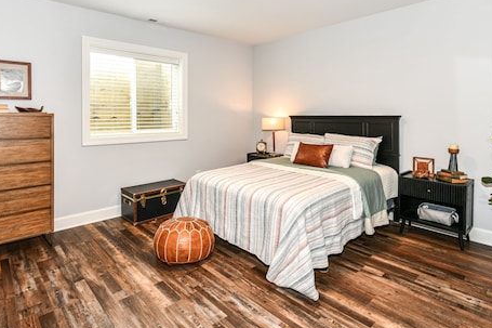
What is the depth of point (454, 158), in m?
3.174
